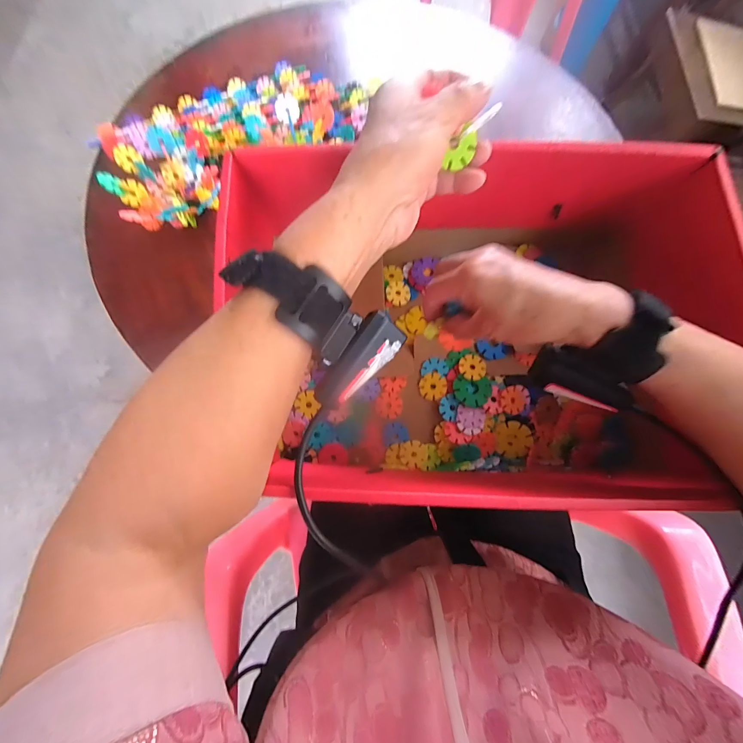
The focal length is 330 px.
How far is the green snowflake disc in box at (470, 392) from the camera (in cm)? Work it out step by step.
Endpoints: (453, 390), (492, 390)
Real size: about 4.5 cm
Apparent size = 492 - 453 = 39 px
Depth = focal length * real size / apparent size = 330 * 4.5 / 39 = 38.1 cm
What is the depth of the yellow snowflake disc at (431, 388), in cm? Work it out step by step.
Endpoints: (433, 372), (433, 401)
Real size: about 3.5 cm
Apparent size = 401 - 372 = 29 px
Depth = focal length * real size / apparent size = 330 * 3.5 / 29 = 39.8 cm
